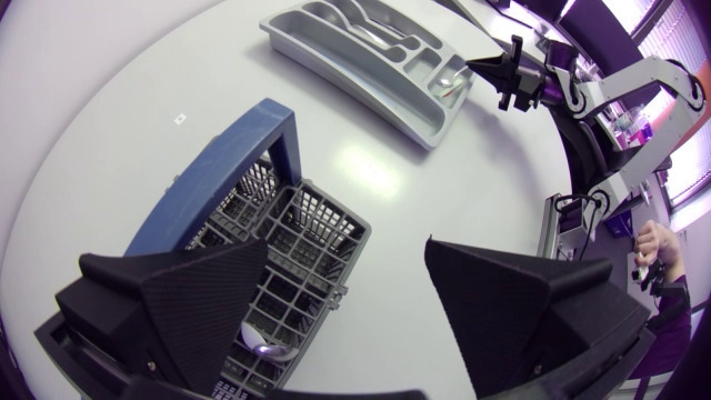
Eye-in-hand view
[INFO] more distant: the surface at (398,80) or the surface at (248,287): the surface at (398,80)
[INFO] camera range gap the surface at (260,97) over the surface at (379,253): 2.4 inches
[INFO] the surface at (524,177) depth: 15.9 inches
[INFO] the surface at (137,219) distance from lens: 9.8 inches
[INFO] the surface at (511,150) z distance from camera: 16.7 inches
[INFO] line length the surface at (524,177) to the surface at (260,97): 19.8 inches
